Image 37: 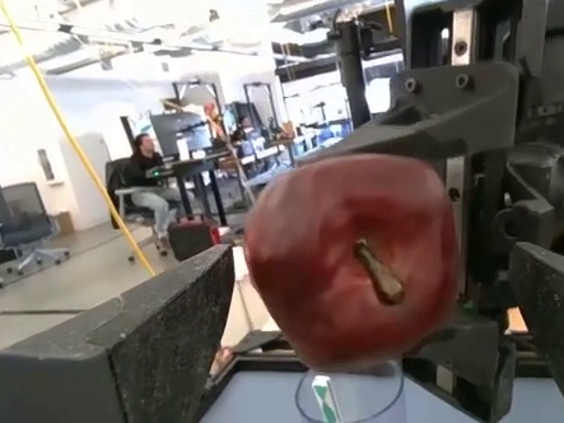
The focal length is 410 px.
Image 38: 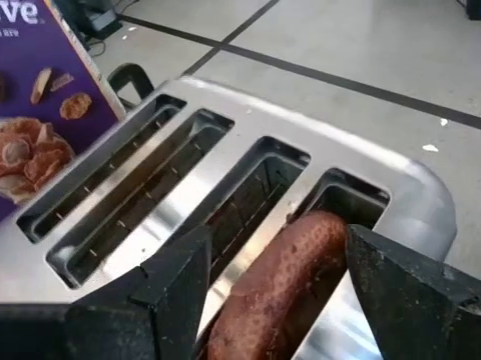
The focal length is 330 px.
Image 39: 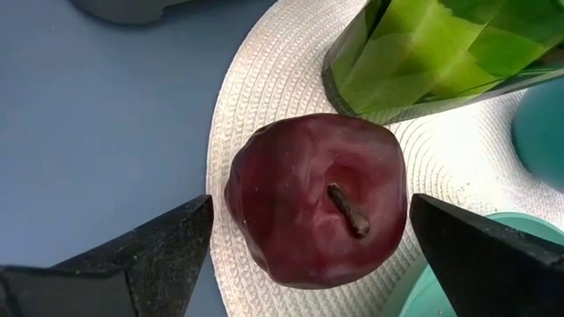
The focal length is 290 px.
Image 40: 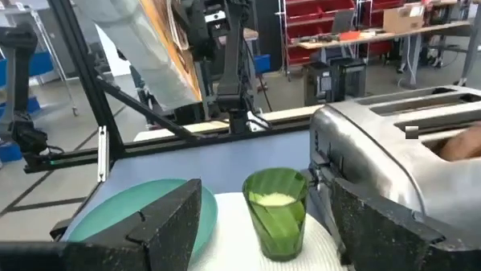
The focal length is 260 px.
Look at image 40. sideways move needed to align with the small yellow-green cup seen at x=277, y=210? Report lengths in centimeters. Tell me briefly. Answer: Best guess: 3.5 centimetres to the right.
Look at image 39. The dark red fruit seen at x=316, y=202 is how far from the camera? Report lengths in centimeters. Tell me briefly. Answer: Somewhere near 8.6 centimetres.
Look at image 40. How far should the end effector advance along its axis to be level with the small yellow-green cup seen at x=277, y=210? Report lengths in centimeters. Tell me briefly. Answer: Looks like 16.9 centimetres.
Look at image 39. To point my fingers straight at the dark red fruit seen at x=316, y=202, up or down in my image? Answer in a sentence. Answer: Shift up, then it points at the dark red fruit seen at x=316, y=202.
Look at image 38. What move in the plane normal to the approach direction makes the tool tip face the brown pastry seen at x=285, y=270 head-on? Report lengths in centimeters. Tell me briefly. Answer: You'd go 0.6 centimetres to the right and 2.8 centimetres down.
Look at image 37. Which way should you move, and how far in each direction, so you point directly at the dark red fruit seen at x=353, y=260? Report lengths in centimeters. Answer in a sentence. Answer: The move is 0.6 centimetres to the left and 0.7 centimetres up.
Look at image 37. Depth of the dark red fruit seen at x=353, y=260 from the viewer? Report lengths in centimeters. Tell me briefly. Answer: It's about 10.0 centimetres away.
